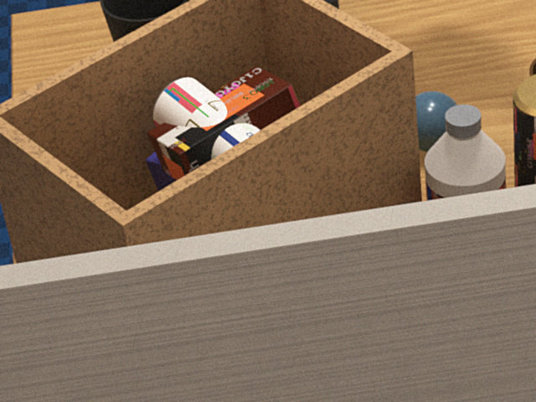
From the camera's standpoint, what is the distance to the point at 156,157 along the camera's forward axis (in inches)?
62.42

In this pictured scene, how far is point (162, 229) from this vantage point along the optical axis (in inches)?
54.61

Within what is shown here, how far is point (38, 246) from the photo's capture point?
1521 mm

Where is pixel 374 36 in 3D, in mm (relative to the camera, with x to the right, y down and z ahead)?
(89, -137, 1510)

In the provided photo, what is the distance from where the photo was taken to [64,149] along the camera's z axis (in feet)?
5.069

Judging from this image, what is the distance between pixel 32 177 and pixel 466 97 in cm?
52.4

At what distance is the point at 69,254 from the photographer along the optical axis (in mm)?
1473

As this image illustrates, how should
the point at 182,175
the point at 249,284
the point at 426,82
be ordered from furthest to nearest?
the point at 426,82
the point at 182,175
the point at 249,284

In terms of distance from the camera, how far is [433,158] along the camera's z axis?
1.536 meters

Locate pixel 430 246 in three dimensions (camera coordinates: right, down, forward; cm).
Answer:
(9.4, 2.6, 104.2)

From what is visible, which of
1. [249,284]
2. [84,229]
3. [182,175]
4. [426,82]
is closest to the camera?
[249,284]

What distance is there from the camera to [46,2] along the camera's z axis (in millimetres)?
3672

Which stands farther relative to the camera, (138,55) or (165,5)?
(165,5)

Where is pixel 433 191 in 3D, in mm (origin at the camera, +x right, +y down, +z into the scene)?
(141, -8, 1544)

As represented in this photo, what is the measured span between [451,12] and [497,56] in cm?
9.5

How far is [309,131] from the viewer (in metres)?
1.449

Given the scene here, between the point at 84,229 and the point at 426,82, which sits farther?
the point at 426,82

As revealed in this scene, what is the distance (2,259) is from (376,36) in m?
1.672

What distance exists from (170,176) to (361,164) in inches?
6.89

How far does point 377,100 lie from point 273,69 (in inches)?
7.68

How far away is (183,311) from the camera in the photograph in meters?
1.051

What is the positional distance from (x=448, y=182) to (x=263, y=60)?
0.236 m

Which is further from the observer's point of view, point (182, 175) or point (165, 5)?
point (165, 5)
